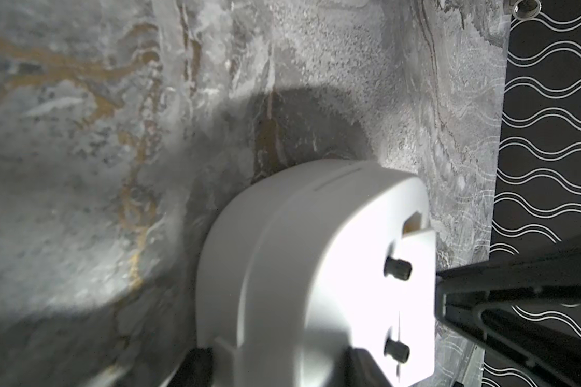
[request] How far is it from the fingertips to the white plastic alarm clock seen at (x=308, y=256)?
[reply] 36 millimeters.
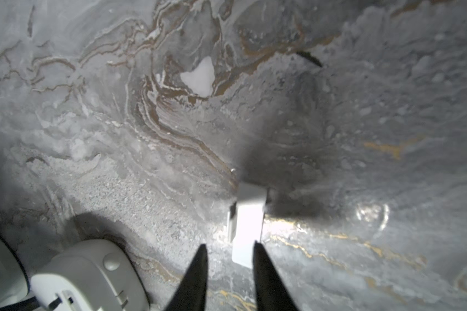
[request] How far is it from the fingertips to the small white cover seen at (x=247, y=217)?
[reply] 25 millimeters.
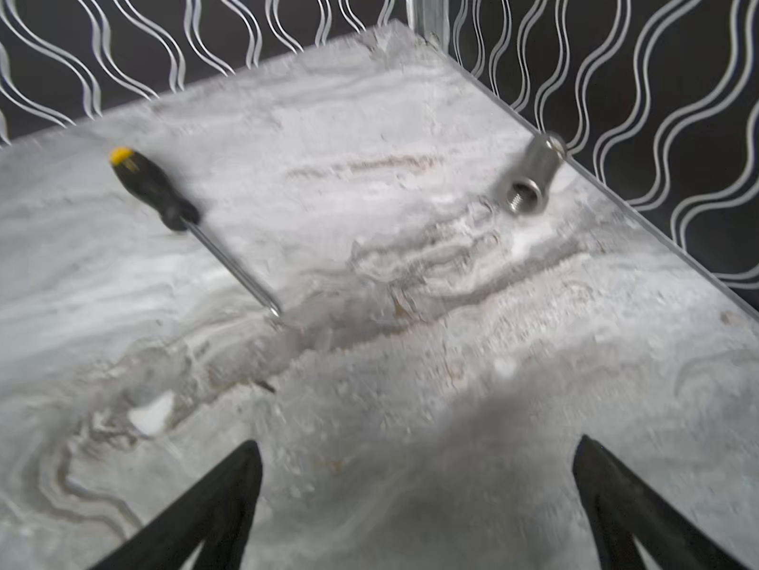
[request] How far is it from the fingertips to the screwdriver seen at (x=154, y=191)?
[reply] 262 millimeters.
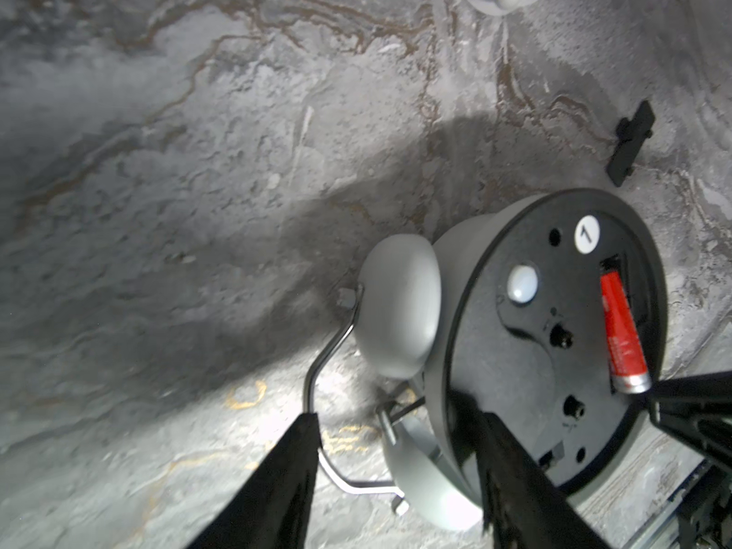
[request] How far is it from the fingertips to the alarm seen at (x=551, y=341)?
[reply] 61 millimeters.
